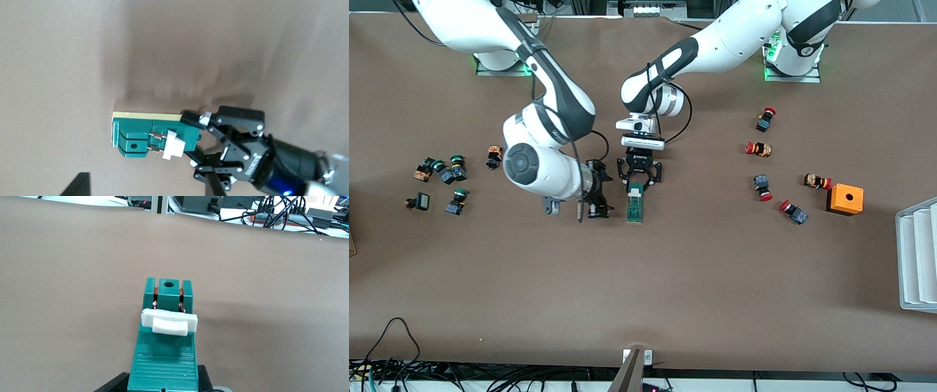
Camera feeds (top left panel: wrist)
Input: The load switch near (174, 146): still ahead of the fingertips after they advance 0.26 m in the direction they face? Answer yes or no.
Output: No
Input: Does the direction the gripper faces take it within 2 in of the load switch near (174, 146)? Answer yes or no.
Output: Yes
